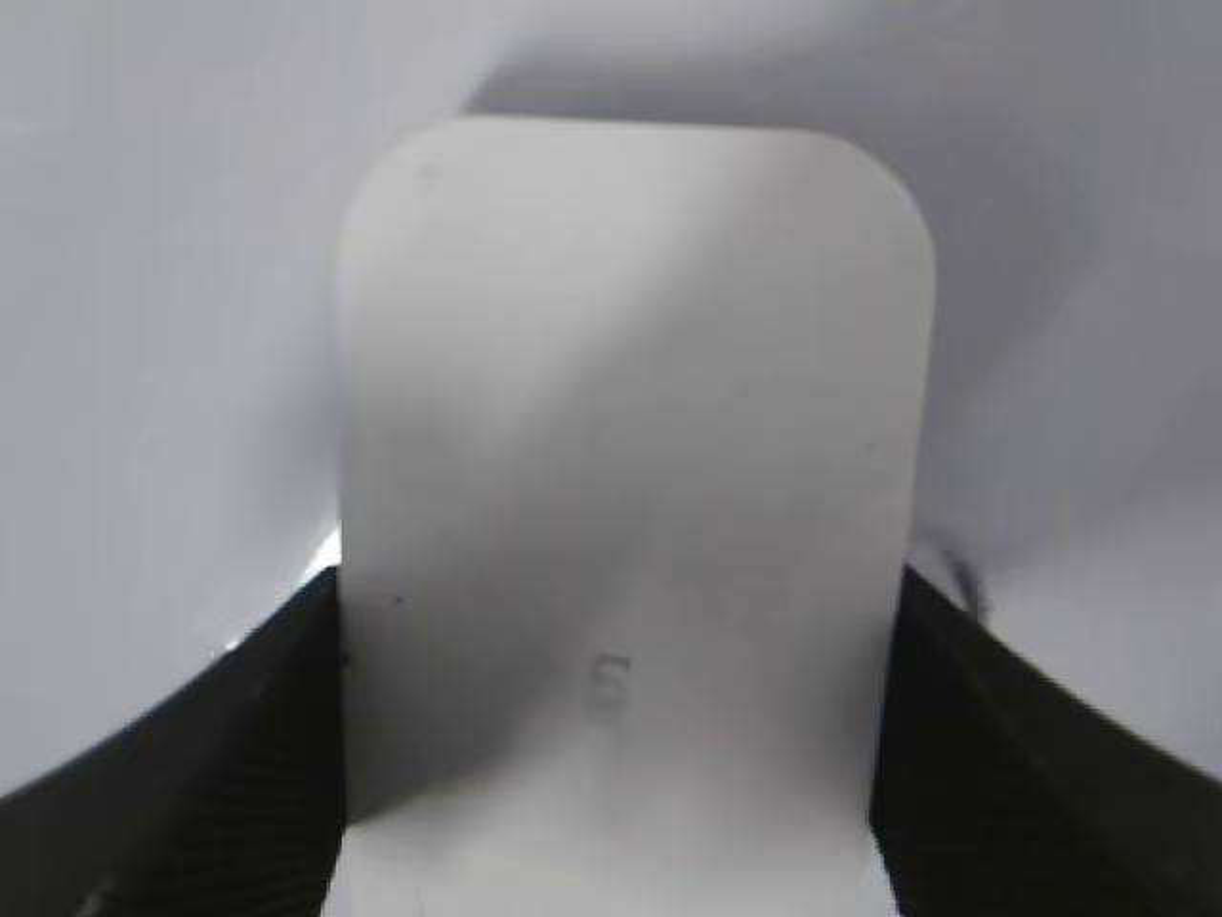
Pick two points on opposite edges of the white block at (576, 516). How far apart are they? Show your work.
Physical size: about 6.0 cm
Edge pixels: (342, 516), (909, 516)
Size in the image = 909 - 342 = 567 px
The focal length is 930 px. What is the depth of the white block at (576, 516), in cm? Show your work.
Distance = focal length * physical size / size in the image = 930 * 6.0 / 567 = 9.8 cm
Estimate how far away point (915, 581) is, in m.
0.110
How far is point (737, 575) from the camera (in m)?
0.100
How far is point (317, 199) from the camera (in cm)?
13.3
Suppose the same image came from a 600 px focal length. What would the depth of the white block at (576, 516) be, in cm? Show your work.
Distance = focal length * physical size / size in the image = 600 * 6.0 / 567 = 6.3 cm
